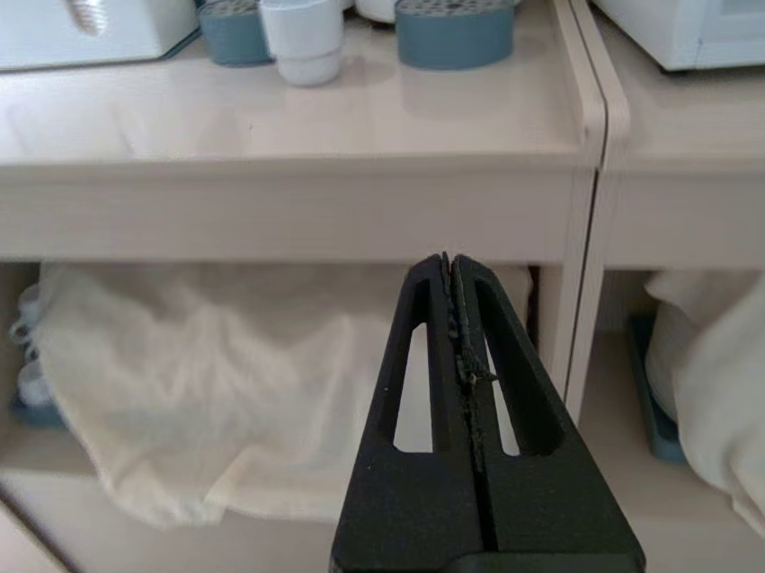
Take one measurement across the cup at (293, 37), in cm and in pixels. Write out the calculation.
Actual span ≈ 7.2 cm
Endpoints: (266, 40), (344, 34)
Span in pixels = sqrt((344 - 266)^2 + (40 - 34)^2) = 78 px
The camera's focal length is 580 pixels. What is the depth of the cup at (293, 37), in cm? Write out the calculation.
Depth = focal length * actual span / span in pixels = 580 * 7.2 / 78 = 53.5 cm
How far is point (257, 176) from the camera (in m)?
0.454
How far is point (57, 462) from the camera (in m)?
0.846
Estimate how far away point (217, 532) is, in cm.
87.1
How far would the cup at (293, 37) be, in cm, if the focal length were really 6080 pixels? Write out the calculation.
Depth = focal length * actual span / span in pixels = 6080 * 7.2 / 78 = 561.2 cm
